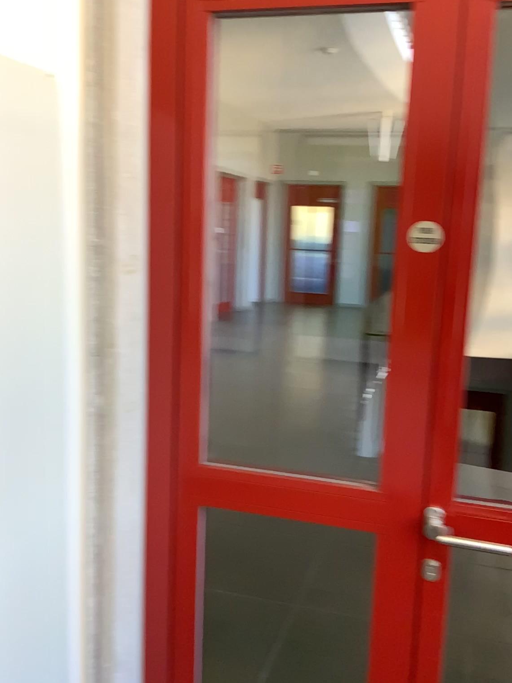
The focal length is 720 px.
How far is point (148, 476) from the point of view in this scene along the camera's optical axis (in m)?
1.63

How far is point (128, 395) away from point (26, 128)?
0.58 metres

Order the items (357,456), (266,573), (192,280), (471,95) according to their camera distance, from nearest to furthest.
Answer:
(471,95), (192,280), (266,573), (357,456)

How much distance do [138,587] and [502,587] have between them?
87.7 inches

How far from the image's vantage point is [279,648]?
2.79 meters

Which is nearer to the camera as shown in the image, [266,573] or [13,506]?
[13,506]

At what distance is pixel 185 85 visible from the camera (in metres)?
1.48

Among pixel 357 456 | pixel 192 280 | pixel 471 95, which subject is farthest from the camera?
pixel 357 456

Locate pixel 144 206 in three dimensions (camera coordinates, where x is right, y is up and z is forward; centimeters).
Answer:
(-23, 28, 152)

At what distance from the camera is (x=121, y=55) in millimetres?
1464

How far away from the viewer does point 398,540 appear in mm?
1484

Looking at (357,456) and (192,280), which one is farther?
(357,456)

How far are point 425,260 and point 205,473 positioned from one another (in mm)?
653

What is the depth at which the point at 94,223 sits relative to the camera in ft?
4.90

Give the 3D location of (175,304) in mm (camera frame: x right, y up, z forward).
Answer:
(-174, 80, 1554)

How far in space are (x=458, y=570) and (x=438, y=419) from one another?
7.51ft

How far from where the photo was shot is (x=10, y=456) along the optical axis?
1.44 metres

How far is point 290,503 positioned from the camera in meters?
1.55

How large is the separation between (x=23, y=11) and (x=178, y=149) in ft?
1.37

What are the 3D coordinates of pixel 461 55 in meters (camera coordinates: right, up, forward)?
(0.38, 0.52, 1.31)

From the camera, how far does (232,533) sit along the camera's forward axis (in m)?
3.76

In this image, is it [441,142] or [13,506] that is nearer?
[441,142]

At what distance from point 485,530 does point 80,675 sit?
38.7 inches
